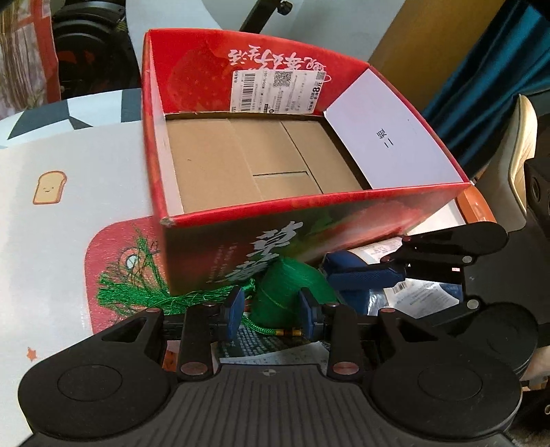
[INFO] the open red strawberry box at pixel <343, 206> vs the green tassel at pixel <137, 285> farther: the green tassel
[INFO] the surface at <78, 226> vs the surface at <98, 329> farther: the surface at <78, 226>
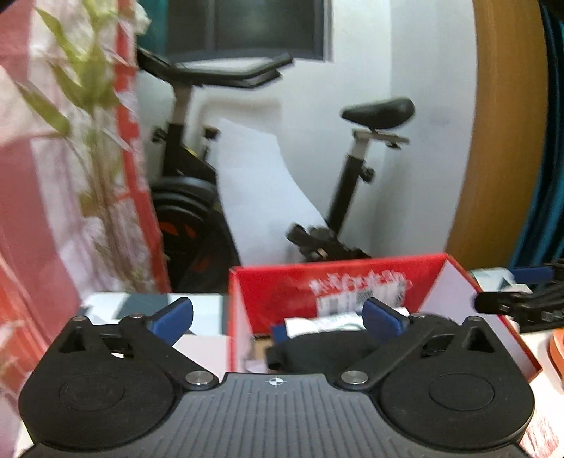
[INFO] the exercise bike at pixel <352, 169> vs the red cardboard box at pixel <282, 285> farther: the exercise bike
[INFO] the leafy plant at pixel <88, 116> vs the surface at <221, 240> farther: the surface at <221, 240>
